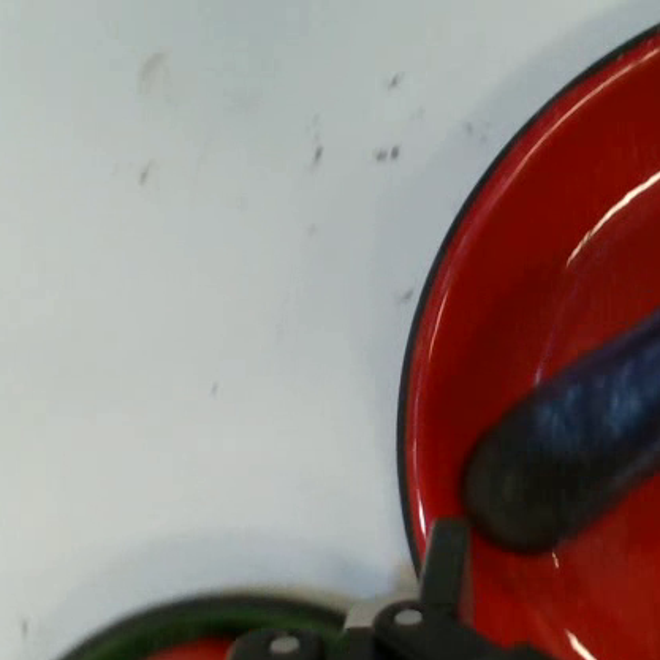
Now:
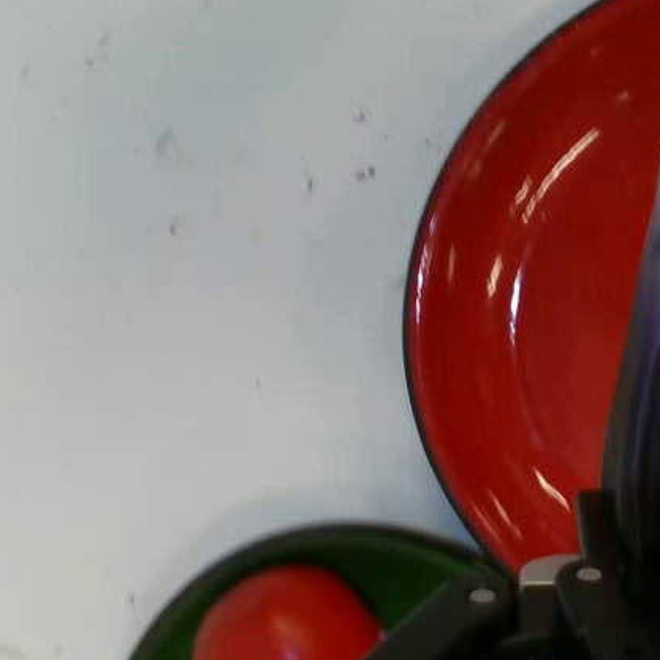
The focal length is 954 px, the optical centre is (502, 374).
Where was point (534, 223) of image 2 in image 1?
[588, 258]
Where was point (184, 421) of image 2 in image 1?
[118, 413]
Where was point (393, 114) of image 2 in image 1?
[434, 88]
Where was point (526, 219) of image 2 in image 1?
[577, 249]
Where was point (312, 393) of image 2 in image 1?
[278, 409]
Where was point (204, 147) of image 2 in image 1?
[196, 85]
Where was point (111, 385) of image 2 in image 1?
[38, 351]
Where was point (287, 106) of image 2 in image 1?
[305, 53]
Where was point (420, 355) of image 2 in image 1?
[420, 400]
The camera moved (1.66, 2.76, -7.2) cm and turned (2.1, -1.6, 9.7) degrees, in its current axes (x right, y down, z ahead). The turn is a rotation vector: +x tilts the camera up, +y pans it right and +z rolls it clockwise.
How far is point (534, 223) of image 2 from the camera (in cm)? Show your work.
Same point in image 1: (588, 258)
Lens distortion: small
Corrected for the turn = (588, 258) rotated by (-2.1, 1.6, -9.7) degrees = (597, 278)
Parallax in x = 597 − 534 = 63 px
Pixels from centre = 597 − 502 = 95 px
Depth = (focal length × move right − pixels from centre × move ahead) / parallax = (954 × 1.66 − 95 × (-7.2)) / 63 = (1583.64 − (-684)) / 63 = 2267.64 / 63 = 36.0 cm
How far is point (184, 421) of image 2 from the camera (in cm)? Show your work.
Same point in image 1: (118, 413)
Lens distortion: small
Corrected for the turn = (118, 413) rotated by (-2.1, 1.6, -9.7) degrees = (162, 509)
Parallax in y = 509 − 421 = 88 px
Pixels from centre = 509 − 374 = 135 px
Depth = (focal length × move down − pixels from centre × move ahead) / parallax = (954 × 2.76 − 135 × (-7.2)) / 88 = (2633.04 − (-972)) / 88 = 3605.04 / 88 = 41.0 cm
